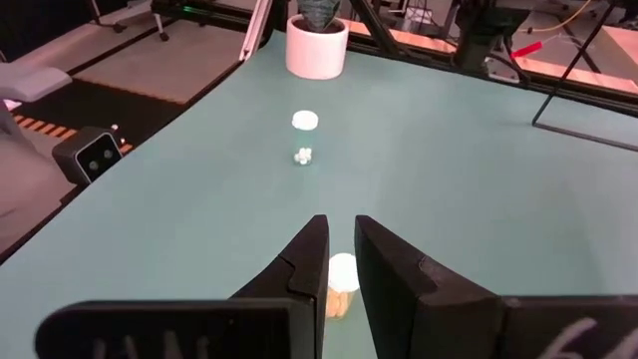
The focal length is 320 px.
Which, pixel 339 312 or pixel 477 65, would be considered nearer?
pixel 339 312

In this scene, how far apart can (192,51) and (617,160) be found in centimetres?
255.9

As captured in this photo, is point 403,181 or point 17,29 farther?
point 17,29

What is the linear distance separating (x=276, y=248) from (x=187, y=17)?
1.954ft

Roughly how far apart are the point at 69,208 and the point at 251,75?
1.032 feet

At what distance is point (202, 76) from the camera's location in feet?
7.166

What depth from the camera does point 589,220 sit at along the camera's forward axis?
0.355 m

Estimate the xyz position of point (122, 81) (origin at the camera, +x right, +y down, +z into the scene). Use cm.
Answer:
(-124.7, -62.1, 207.2)

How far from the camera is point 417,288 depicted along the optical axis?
0.062m

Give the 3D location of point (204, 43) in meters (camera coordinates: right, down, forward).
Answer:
(-0.871, -1.050, 2.528)

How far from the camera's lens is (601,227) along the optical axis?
1.146 ft

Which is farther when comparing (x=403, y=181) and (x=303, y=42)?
(x=303, y=42)

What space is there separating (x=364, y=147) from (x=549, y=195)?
0.225 m

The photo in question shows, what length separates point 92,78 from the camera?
2066mm

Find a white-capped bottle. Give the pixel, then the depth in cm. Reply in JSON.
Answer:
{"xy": [341, 279], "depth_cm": 21.6}

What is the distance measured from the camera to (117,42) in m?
2.448

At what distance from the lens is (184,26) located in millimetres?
2727

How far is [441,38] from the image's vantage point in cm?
64.3
